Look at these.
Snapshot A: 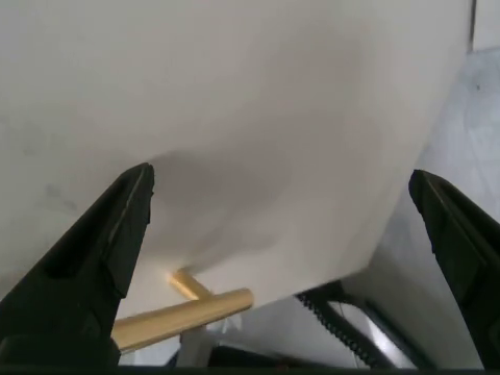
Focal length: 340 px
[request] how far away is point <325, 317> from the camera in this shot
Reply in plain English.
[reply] The camera depth at point <325, 317> is 48.1 centimeters.
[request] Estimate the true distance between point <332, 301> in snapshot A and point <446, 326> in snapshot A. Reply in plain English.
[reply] Going straight from point <332, 301> in snapshot A to point <446, 326> in snapshot A covers 26.8 centimeters.
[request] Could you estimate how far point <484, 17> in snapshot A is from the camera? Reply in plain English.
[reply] The camera depth at point <484, 17> in snapshot A is 43.5 centimeters.
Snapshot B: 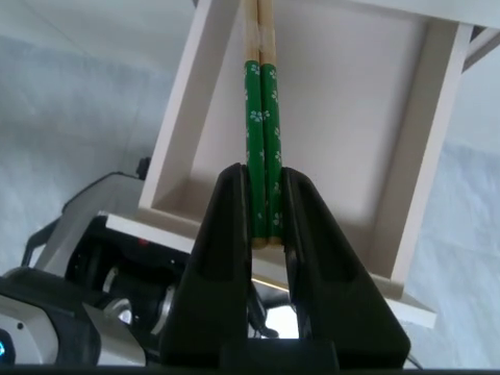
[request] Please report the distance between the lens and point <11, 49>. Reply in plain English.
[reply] The camera is separated from point <11, 49> by 105.4 centimeters.
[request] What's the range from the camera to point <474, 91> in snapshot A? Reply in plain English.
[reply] Measured from the camera, point <474, 91> in snapshot A is 62.9 centimeters away.
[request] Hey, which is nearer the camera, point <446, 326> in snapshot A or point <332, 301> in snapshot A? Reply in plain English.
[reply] From the camera's viewpoint, the closer of point <446, 326> in snapshot A and point <332, 301> in snapshot A is point <332, 301> in snapshot A.
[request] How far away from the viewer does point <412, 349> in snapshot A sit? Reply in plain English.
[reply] The camera depth at point <412, 349> in snapshot A is 48.9 centimeters.
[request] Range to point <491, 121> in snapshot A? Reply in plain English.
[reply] In camera coordinates, point <491, 121> in snapshot A has a depth of 60.8 centimeters.
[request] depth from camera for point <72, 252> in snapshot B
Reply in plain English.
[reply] From where the picture was taken, point <72, 252> in snapshot B is about 75.7 centimeters away.
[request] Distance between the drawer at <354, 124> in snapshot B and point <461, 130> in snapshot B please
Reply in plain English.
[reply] Between the drawer at <354, 124> in snapshot B and point <461, 130> in snapshot B, the distance is 26.2 centimeters.
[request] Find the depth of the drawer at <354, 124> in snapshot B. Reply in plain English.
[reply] The camera sees the drawer at <354, 124> in snapshot B at a depth of 60.0 centimeters.
